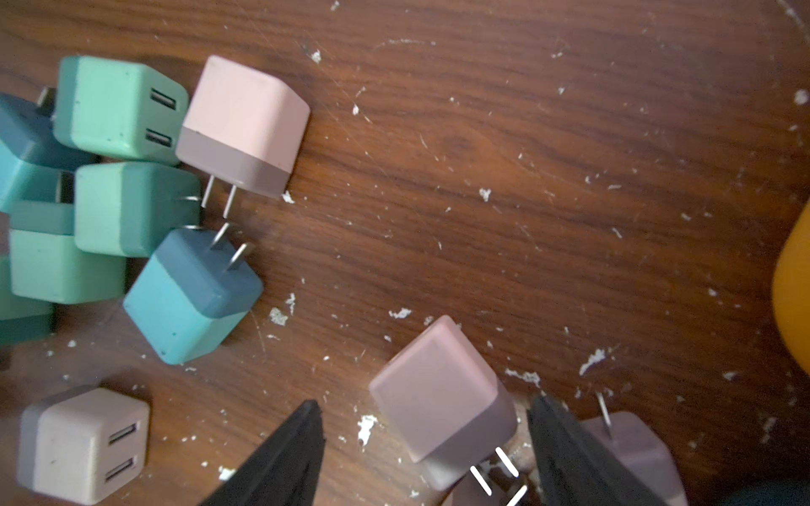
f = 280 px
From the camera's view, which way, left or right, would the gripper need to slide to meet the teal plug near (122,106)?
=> Left.
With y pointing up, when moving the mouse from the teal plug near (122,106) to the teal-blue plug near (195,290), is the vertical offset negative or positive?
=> Negative.
